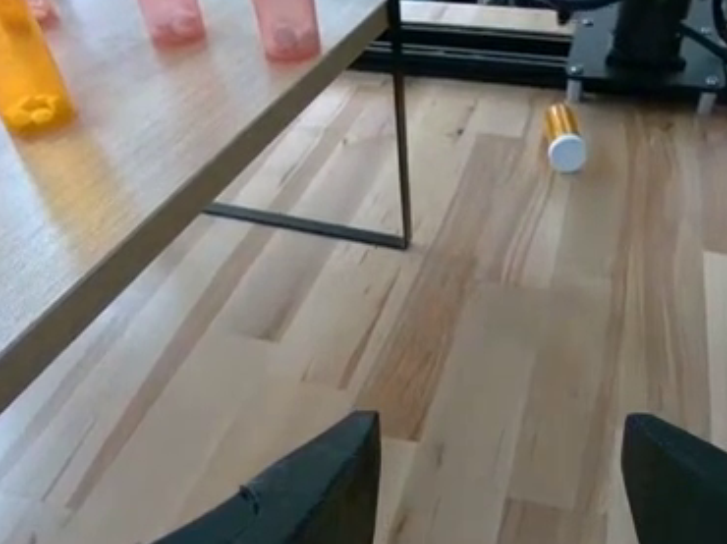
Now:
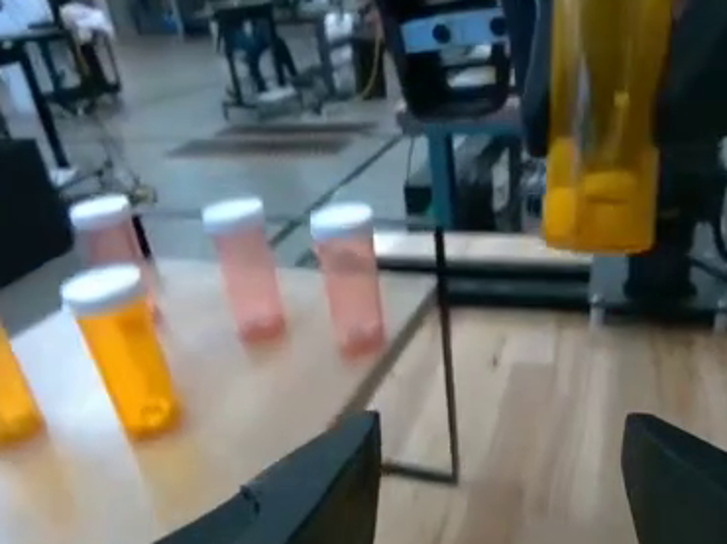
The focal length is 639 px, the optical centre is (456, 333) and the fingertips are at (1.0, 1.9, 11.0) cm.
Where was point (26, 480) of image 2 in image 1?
out of view
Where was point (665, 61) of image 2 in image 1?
out of view
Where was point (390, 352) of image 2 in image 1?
[325, 63]
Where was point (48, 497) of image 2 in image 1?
out of view
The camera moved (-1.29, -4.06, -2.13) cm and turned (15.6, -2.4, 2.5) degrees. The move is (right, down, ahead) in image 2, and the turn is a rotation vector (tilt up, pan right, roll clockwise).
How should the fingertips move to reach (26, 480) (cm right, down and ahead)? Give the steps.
Match in image 1: out of view, so can't triangulate
Estimated depth: about 22.7 cm
Right of the camera: about -15.5 cm
Down from the camera: about 5.3 cm
Offset = (right, down, depth) - fingertips = (-15.5, 5.3, 22.7) - (1.0, 1.9, 11.0) = (-16.5, 3.4, 11.7) cm
Between the fingers? no
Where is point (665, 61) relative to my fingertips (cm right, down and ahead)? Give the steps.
Match in image 1: out of view, so can't triangulate
Estimated depth: about 10.7 cm
Right of the camera = (x - centre x) * depth / focal length = (665 - 456) * 10.7 / 639 = 3.5 cm
Down from the camera = (y - centre y) * depth / focal length = (61 - 333) * 10.7 / 639 = -4.6 cm
Offset = (right, down, depth) - fingertips = (3.5, -4.6, 10.7) - (1.0, 1.9, 11.0) = (2.5, -6.5, -0.3) cm
Between the fingers? no
